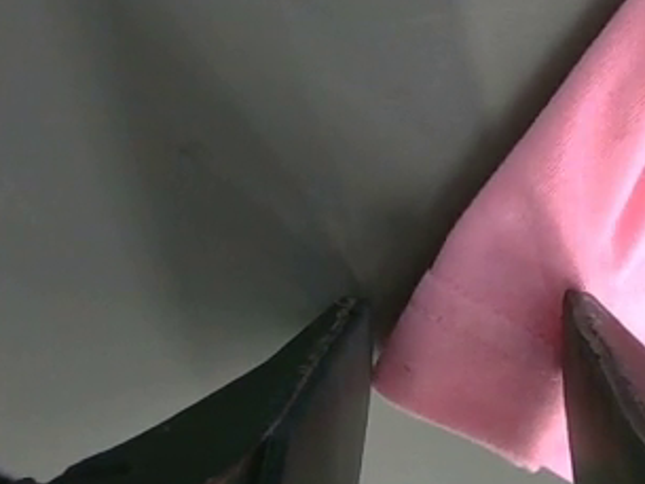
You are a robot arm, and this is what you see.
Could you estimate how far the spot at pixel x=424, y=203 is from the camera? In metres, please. 0.14 m, roughly.
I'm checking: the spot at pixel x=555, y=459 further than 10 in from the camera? nope
